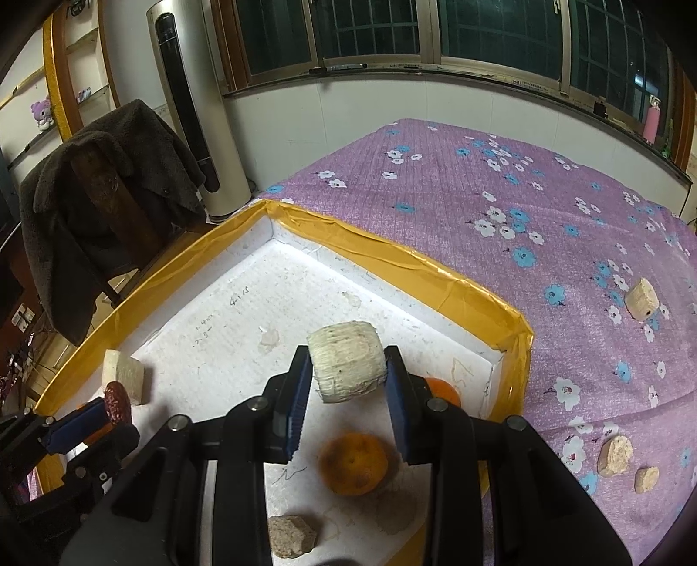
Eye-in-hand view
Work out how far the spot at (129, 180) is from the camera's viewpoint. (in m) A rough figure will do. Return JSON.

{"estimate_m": 0.57}

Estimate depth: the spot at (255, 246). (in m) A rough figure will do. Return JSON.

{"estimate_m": 0.22}

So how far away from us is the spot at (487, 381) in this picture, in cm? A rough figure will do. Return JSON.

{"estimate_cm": 13}

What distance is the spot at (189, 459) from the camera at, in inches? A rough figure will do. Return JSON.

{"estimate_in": 2}

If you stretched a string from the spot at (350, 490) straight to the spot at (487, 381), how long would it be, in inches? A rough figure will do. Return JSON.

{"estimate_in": 4}

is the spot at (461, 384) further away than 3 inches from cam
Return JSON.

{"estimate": true}

